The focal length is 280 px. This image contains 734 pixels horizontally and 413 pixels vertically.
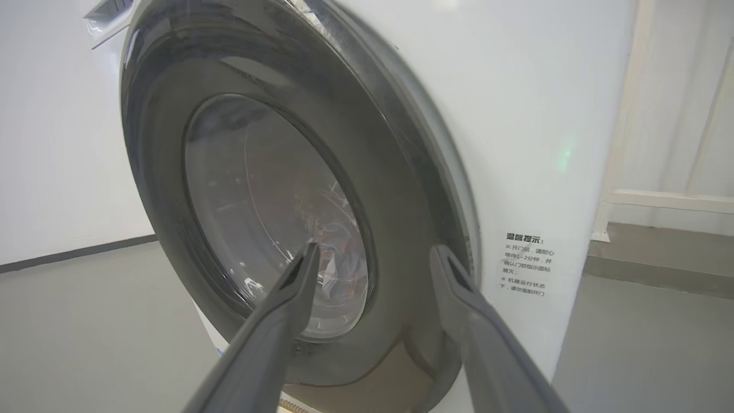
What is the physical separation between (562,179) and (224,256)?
41.4cm

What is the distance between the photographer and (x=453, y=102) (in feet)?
0.565

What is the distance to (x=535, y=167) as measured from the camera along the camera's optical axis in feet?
0.538

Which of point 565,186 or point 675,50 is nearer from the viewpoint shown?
point 565,186

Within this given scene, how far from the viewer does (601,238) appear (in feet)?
2.814

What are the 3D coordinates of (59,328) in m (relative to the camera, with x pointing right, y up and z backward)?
(-1.022, -0.402, -0.868)

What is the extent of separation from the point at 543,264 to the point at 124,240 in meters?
1.909

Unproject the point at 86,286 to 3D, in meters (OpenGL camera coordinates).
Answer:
(-1.174, -0.331, -1.115)

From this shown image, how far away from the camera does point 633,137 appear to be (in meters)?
0.764

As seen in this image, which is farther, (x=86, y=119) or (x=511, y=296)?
(x=86, y=119)

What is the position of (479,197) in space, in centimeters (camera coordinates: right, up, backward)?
(7.3, 0.6, -18.5)

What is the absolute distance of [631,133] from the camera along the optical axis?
763mm

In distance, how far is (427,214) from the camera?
166 mm

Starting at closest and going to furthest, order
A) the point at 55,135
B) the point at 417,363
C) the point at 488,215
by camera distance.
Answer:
the point at 488,215, the point at 417,363, the point at 55,135

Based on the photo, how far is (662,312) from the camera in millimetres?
704

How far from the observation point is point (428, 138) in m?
0.158

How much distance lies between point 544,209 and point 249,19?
0.720 feet

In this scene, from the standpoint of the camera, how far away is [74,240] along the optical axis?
4.559ft

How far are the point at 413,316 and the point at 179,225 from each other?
351mm

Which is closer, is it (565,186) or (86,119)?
(565,186)

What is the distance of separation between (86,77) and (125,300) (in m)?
0.995

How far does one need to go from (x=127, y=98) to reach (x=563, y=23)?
15.07 inches

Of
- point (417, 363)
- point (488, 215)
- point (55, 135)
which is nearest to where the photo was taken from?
point (488, 215)
